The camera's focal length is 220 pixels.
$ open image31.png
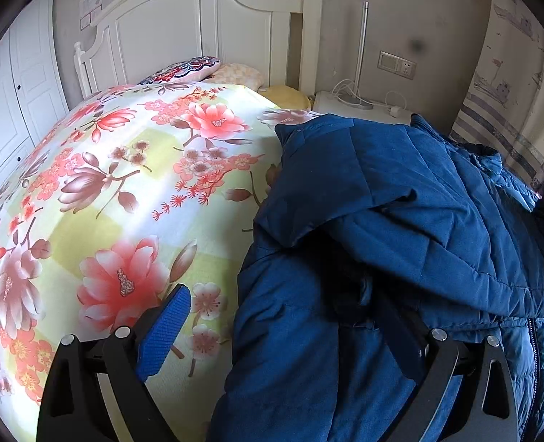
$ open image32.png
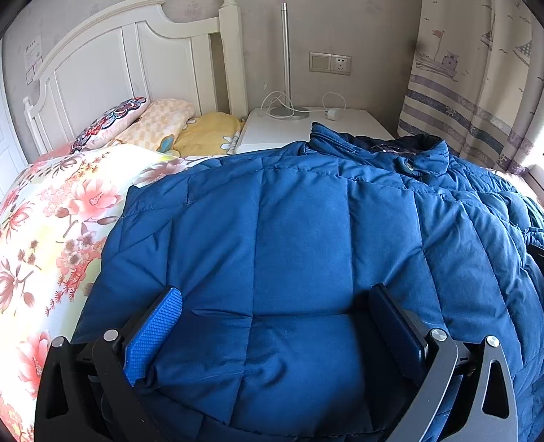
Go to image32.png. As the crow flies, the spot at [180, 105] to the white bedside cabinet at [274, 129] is 421 millimeters.
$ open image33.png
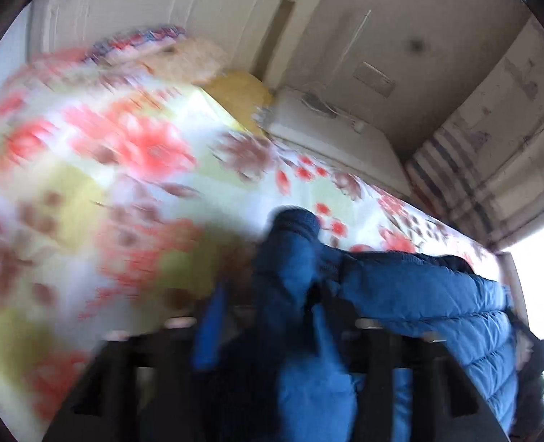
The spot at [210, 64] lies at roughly 589 millimeters from the camera.
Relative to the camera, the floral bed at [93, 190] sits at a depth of 130 millimeters.
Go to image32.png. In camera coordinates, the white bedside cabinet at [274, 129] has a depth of 695 millimeters.
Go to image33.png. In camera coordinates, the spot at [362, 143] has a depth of 717 millimeters.
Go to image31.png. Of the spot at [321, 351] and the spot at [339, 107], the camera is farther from the spot at [339, 107].
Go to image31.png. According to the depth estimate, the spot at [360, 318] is 100 millimeters from the camera.
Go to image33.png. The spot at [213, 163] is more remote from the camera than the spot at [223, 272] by 55 millimeters.
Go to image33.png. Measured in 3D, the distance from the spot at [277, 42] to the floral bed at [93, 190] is 827 millimeters.
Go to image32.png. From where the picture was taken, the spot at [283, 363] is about 75 millimeters away.
